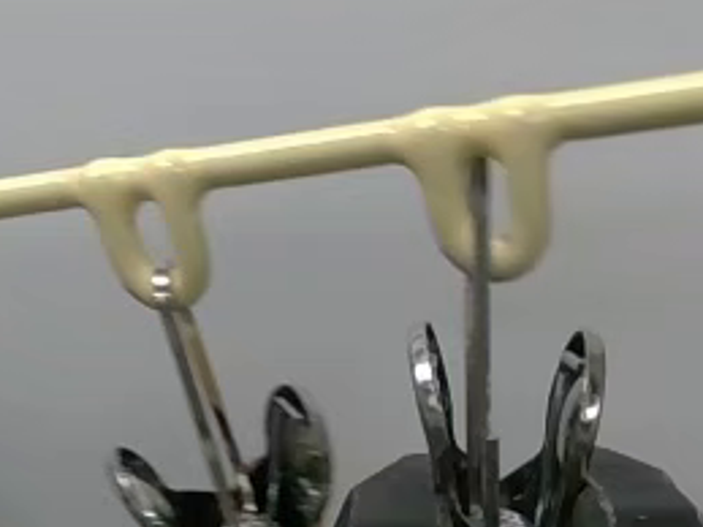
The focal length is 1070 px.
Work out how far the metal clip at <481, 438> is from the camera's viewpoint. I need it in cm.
9.6
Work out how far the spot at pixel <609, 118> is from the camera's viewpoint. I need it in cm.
9.7
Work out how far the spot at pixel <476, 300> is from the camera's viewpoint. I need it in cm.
9.8
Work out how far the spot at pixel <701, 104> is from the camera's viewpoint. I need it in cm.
9.7
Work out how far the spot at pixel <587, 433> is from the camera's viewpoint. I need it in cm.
9.3
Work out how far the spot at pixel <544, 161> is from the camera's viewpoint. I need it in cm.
9.7
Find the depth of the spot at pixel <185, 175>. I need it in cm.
11.0
